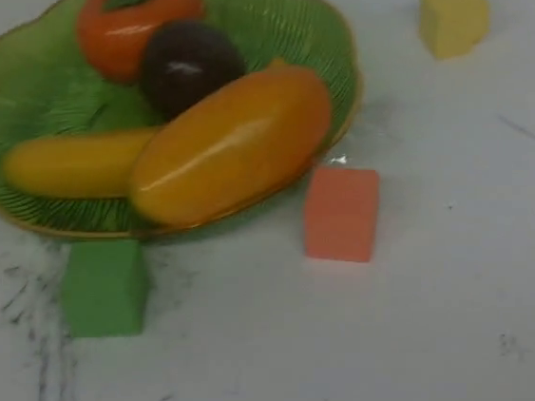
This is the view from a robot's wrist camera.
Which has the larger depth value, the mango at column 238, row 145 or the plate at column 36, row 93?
The plate
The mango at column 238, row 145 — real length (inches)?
About 4.6 inches
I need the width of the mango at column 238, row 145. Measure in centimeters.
About 5.9 centimeters
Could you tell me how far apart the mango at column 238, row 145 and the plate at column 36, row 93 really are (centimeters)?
About 19.3 centimeters
